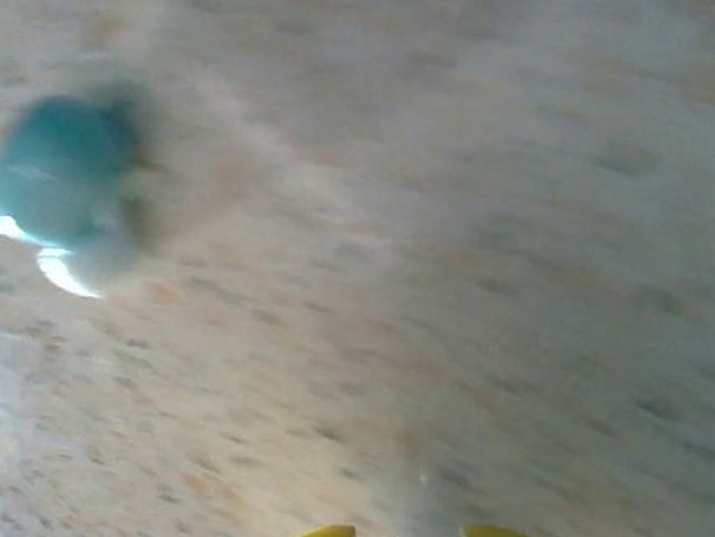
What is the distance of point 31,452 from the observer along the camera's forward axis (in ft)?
0.430

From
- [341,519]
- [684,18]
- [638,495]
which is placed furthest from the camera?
[341,519]

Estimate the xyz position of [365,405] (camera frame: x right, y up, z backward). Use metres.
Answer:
(0.001, -0.021, -0.096)

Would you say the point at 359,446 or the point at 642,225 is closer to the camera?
the point at 642,225

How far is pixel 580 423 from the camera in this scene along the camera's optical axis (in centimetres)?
8.4

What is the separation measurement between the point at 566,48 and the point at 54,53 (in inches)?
2.69

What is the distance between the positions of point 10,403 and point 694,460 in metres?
0.122

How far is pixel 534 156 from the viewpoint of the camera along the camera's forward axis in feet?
0.242

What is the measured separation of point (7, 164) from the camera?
3.40 inches

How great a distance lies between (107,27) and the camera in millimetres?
88

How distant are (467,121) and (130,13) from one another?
0.046m

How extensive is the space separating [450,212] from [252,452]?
0.056 meters

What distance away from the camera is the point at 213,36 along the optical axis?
0.083 meters

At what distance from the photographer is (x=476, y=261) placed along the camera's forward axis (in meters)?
0.081

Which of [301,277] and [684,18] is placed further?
[301,277]

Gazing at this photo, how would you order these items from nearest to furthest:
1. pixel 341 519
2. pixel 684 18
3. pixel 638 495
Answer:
pixel 684 18 → pixel 638 495 → pixel 341 519

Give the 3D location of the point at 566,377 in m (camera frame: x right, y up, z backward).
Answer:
(0.028, -0.014, -0.082)

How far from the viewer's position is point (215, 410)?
0.108m

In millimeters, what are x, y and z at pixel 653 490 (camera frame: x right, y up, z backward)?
(41, -30, -83)

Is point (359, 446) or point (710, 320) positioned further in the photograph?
point (359, 446)

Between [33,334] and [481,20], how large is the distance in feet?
0.306

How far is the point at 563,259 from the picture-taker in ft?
0.251
